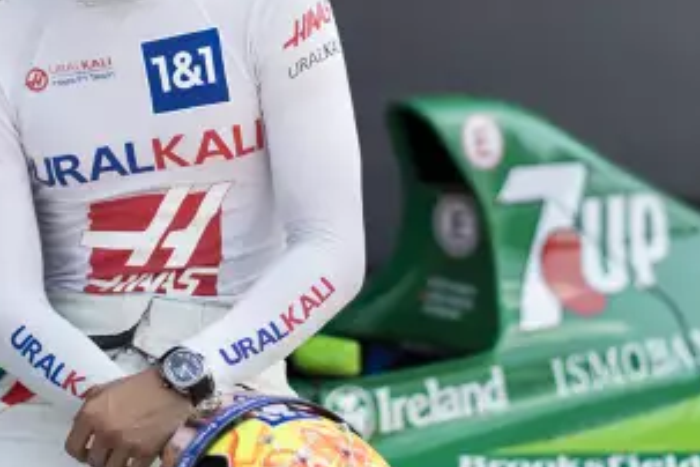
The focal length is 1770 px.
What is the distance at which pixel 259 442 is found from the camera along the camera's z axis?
207cm

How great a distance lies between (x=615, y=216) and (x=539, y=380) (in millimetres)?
496

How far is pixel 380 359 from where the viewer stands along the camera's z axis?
3.93 m

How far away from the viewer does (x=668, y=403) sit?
3705mm

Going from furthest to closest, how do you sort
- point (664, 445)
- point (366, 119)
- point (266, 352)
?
point (366, 119)
point (664, 445)
point (266, 352)

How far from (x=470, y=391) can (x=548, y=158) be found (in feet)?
1.99

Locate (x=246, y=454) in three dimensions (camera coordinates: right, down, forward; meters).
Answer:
(-0.12, 0.26, 2.06)

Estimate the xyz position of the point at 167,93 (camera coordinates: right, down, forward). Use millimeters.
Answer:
(-247, -189, 2381)

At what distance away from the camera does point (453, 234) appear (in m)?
3.91

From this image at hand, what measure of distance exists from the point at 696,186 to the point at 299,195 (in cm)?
777

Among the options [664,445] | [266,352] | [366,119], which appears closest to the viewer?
[266,352]

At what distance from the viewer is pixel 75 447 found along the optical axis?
2193 millimetres

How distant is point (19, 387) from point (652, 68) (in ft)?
24.7

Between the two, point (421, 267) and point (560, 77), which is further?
point (560, 77)

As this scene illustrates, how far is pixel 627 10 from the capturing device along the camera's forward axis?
9.47m

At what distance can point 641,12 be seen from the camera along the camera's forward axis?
31.3 ft

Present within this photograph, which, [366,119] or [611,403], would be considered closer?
[611,403]

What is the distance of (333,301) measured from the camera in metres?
2.40

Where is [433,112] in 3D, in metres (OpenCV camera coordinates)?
(0.18, -0.26, 3.77)

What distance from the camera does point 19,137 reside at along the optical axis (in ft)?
7.96

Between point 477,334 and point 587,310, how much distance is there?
24 cm

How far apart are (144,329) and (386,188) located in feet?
19.9

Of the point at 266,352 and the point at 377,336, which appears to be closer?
the point at 266,352
